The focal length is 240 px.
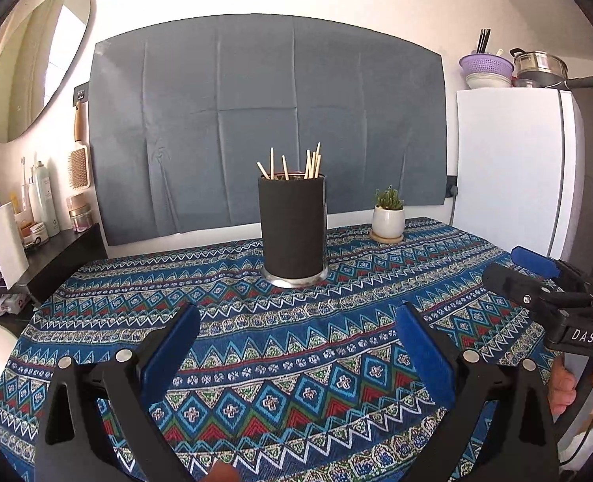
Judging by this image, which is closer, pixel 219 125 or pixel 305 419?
pixel 305 419

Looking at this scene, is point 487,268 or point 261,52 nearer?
point 487,268

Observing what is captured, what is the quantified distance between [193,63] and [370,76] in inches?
19.99

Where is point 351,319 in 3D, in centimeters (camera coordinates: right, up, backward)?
(7.0, -10.0, -29.2)

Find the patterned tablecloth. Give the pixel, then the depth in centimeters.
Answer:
[297,358], 23.7 centimeters

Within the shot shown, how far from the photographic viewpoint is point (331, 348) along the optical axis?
24.5 cm

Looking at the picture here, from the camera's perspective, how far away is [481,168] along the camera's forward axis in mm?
675

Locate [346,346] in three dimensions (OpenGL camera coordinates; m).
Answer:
(0.056, -0.118, -0.250)

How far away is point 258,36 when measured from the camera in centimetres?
46.9

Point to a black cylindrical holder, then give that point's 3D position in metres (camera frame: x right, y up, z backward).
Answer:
(293,225), at (-0.005, 0.021, -0.343)

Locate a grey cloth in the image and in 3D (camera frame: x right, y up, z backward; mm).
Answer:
(265, 118), at (-78, 312, -560)

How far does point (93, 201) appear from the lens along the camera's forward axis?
49.2 centimetres

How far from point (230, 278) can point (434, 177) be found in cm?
78.5

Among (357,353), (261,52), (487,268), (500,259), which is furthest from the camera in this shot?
(261,52)

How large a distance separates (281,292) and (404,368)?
0.677ft

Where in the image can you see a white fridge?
(510, 169)

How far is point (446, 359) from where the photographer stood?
0.213ft

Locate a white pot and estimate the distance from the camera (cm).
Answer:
[389,216], 50.1 cm

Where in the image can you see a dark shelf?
[60,251]

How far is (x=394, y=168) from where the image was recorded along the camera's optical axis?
0.71 meters

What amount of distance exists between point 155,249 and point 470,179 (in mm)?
1099

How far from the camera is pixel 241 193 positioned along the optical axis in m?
0.61

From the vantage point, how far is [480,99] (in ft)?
1.91
